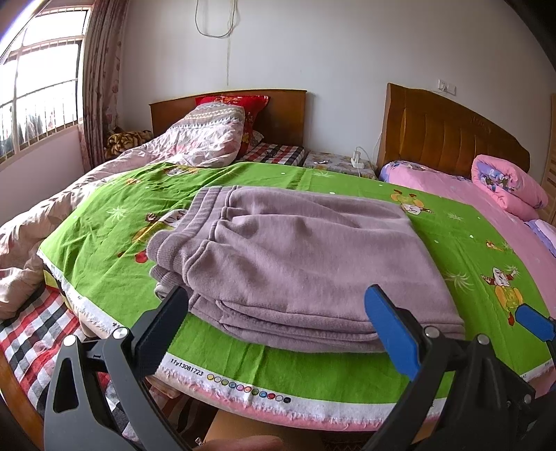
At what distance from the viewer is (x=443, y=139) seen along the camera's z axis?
1.12 meters

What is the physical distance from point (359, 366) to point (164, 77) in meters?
2.30

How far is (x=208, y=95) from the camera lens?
1474mm

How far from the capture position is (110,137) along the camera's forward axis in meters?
1.39

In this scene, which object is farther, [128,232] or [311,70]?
[311,70]

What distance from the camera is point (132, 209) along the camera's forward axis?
0.35 m

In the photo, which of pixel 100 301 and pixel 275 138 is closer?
pixel 100 301

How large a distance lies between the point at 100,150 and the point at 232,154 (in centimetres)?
144.7

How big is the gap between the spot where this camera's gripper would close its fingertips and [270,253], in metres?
0.08

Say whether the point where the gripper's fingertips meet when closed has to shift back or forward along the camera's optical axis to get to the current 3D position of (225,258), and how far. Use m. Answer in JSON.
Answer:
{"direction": "forward", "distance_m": 0.064}

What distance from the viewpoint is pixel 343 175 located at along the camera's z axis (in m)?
0.58

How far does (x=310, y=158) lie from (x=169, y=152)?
37.80 inches

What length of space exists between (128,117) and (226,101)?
53.18 inches

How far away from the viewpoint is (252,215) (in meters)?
0.27

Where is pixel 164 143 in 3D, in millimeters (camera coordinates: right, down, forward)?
(-773, -587, 1265)

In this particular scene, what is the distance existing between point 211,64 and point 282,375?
2.00m

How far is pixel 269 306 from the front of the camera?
0.518 feet

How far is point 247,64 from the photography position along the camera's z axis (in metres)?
1.32

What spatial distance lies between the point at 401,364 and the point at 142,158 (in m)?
1.48

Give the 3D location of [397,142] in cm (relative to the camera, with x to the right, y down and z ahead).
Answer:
(87.6, -62.3, 128.2)

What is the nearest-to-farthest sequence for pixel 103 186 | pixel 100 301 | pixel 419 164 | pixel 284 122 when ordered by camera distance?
pixel 100 301 → pixel 103 186 → pixel 419 164 → pixel 284 122

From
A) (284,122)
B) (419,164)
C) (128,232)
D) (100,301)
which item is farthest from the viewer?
(284,122)

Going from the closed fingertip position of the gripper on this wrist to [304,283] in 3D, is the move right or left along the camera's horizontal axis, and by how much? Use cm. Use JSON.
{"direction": "right", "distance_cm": 2.4}

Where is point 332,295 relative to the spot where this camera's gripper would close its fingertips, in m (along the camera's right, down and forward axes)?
(0.047, 0.021, 0.037)

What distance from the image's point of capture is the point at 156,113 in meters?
1.64

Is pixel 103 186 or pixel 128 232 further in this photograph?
pixel 103 186

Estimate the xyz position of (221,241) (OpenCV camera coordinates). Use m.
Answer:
(-0.057, 0.014, 0.223)
